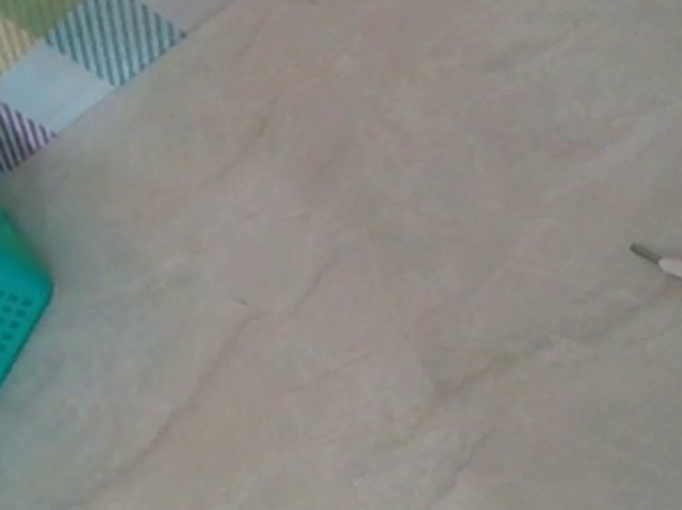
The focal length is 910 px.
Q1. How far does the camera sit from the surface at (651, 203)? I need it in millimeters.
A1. Its depth is about 377 mm.

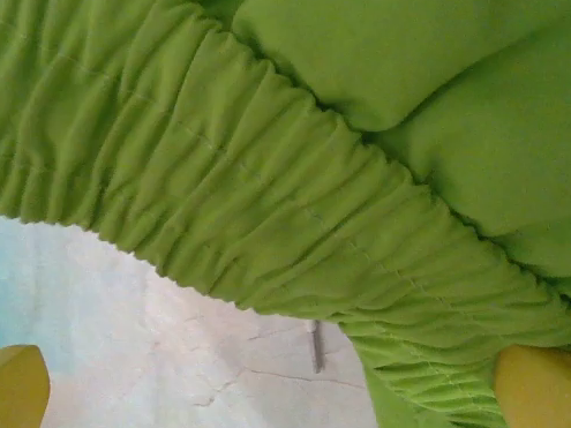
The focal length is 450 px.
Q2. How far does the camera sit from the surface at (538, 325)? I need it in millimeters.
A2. Its depth is about 89 mm.

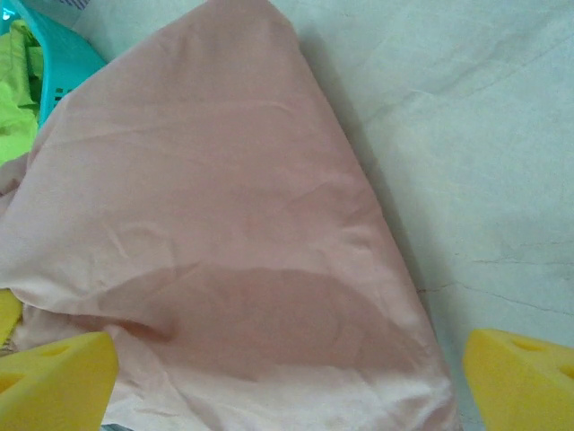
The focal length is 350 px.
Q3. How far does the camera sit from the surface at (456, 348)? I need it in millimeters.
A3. Its depth is about 217 mm.

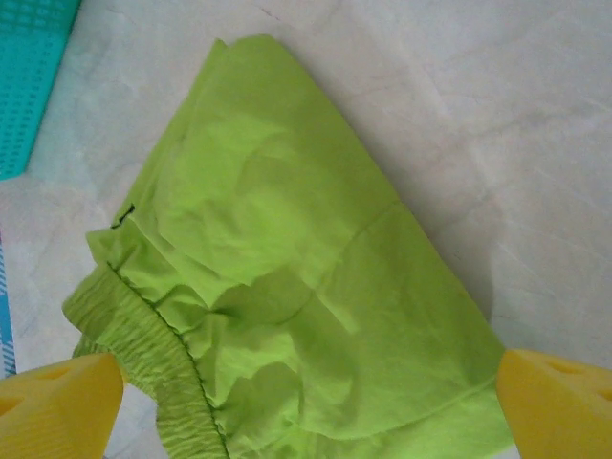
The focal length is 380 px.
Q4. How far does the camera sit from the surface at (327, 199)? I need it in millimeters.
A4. Its depth is about 186 mm.

